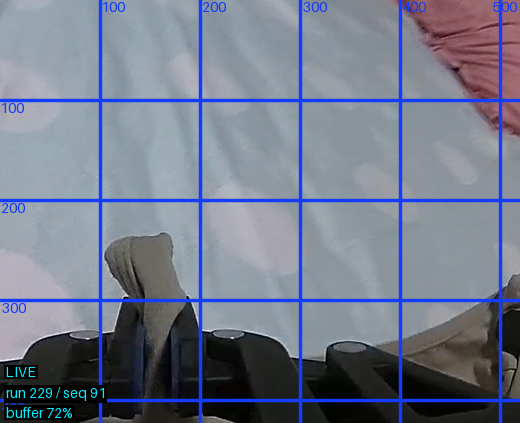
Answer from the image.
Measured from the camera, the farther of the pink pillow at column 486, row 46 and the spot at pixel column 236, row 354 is the pink pillow at column 486, row 46.
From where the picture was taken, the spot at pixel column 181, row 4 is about 21 inches away.
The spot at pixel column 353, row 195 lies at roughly 18 inches from the camera.
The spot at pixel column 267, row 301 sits 12 inches from the camera.
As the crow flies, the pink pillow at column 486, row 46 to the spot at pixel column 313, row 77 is 21 inches.
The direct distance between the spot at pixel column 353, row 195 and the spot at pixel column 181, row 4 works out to 10 inches.
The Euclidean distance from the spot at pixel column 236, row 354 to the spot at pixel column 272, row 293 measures 9 inches.
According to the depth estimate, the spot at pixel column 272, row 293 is 13 inches from the camera.
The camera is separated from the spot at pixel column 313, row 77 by 22 inches.
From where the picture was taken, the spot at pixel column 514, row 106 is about 33 inches away.
